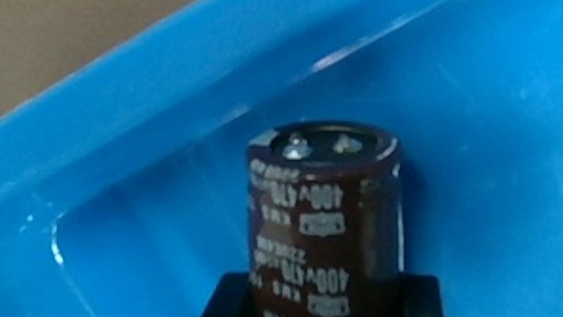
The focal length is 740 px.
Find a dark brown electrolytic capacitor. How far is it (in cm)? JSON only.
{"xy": [323, 179], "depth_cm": 13.0}
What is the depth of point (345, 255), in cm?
13.3
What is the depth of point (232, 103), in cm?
15.3
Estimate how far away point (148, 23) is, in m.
0.167
